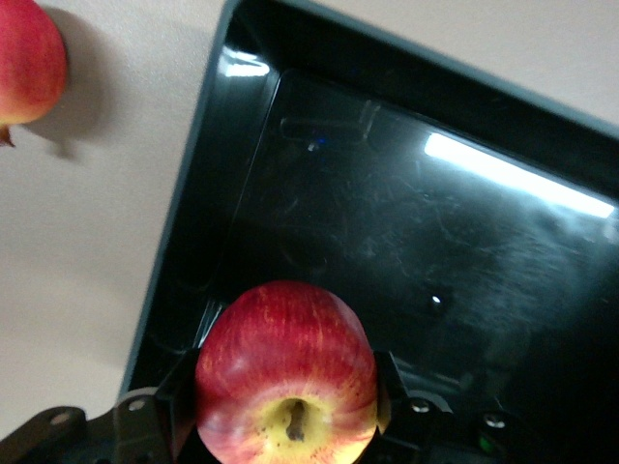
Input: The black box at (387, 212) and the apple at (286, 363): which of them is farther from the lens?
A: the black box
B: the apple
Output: A
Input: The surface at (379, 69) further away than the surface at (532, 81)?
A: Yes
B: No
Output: B
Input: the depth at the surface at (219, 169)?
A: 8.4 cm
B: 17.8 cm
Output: B
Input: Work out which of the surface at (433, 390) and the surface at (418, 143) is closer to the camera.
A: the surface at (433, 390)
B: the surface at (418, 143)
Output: B
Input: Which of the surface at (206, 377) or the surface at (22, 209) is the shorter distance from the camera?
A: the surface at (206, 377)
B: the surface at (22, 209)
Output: A
